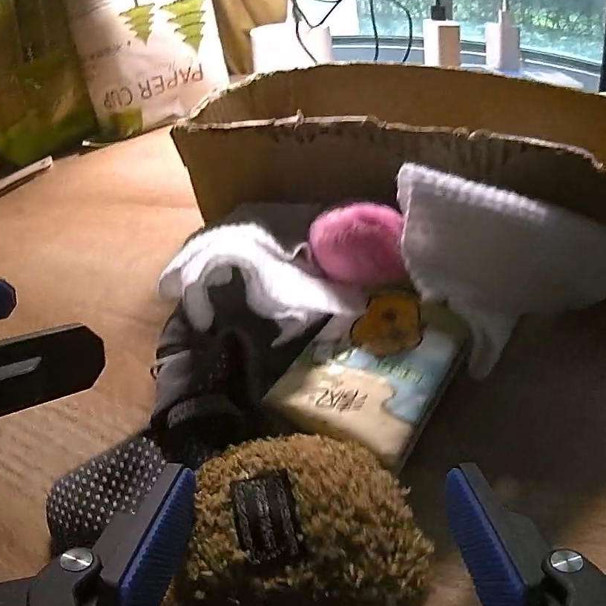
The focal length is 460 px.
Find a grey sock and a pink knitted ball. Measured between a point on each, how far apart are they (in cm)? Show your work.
Grey sock: at (506, 242), depth ≈ 14.3 cm
Pink knitted ball: at (357, 242), depth ≈ 15.3 cm
Gap in the image plane ≈ 5.0 cm
Depth gap = 15.3 - 14.3 = 1.0 cm
Total distance = √(gap in the image plane² + depth gap²) = √(5.0² + 1.0²) = 5.1 cm
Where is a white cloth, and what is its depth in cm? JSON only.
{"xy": [246, 272], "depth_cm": 14.3}
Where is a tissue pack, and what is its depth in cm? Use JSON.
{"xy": [365, 398], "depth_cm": 13.4}
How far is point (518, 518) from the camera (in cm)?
8.8
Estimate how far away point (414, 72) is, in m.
0.256
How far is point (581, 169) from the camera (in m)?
0.146
